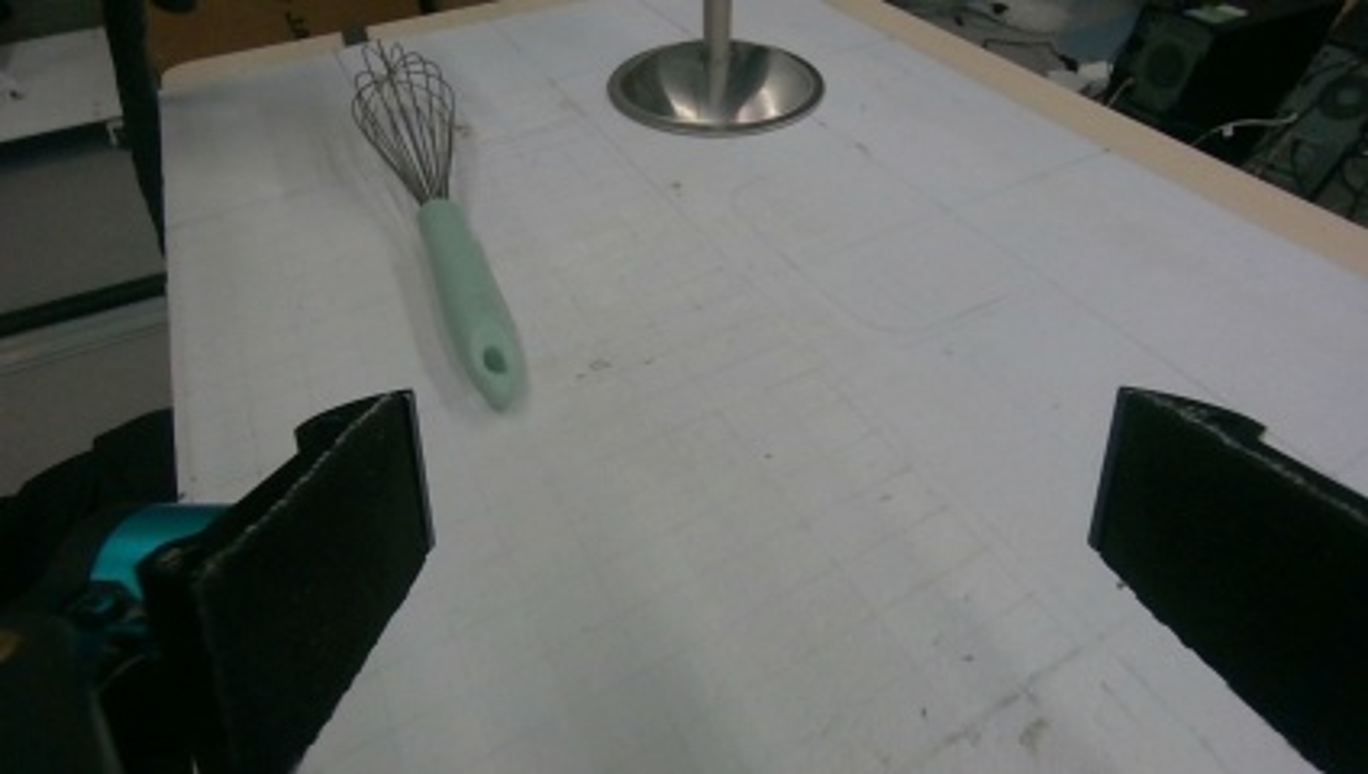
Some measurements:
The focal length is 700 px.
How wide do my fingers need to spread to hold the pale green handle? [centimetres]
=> 2.4 cm
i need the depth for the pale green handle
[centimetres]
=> 28.6 cm
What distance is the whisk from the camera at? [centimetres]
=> 47.4 cm
